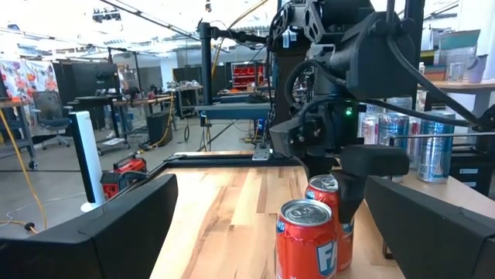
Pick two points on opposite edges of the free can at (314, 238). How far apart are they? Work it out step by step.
Actual span ≈ 6.2 cm
Opposite edges: (276, 238), (338, 238)
Apparent span = 338 - 276 = 62 px
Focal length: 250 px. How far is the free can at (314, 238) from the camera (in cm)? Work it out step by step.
Depth = focal length · actual span / apparent span = 250 · 6.2 / 62 = 25.0 cm
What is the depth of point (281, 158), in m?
0.790
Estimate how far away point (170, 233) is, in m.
0.459
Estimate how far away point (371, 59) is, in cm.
21.8
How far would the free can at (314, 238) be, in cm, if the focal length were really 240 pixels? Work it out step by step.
Depth = focal length · actual span / apparent span = 240 · 6.2 / 62 = 24.0 cm
